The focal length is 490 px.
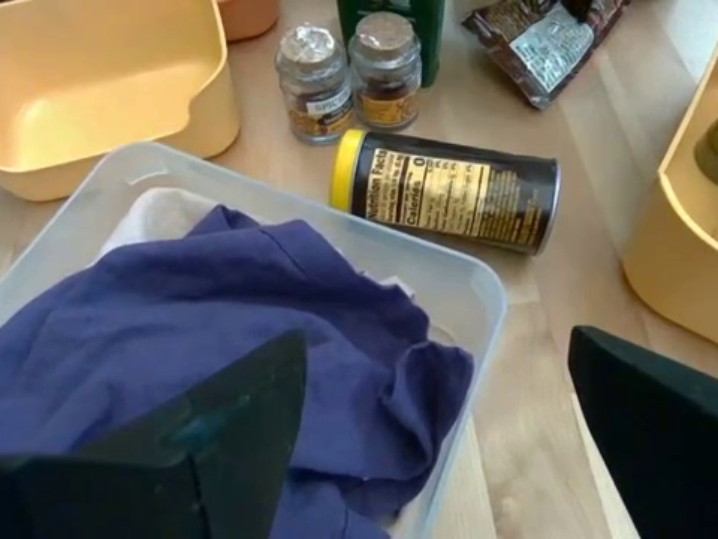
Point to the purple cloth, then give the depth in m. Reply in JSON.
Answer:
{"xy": [214, 313], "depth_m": 0.183}

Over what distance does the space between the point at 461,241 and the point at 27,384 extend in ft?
0.66

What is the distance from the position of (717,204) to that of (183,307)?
0.28 metres

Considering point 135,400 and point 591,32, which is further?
point 591,32

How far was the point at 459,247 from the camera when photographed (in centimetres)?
26.3

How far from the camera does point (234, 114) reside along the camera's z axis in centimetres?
29.4

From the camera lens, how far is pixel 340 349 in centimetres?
18.0

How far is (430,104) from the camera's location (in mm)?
314

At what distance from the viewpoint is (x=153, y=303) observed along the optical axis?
0.19 metres

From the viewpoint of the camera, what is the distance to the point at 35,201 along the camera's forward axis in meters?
0.29

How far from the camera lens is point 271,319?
7.18 inches

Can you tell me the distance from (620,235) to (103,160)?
263mm

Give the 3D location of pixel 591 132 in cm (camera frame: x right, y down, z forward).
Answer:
(14.5, -8.5, 29.4)

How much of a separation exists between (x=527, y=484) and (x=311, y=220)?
0.489ft

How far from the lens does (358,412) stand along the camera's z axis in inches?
6.93

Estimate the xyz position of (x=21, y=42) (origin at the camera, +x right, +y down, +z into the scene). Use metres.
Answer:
(-0.201, -0.135, 0.302)

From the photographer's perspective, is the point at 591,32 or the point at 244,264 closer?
the point at 244,264

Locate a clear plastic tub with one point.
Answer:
(476, 300)

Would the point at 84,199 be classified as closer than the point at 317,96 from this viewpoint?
Yes
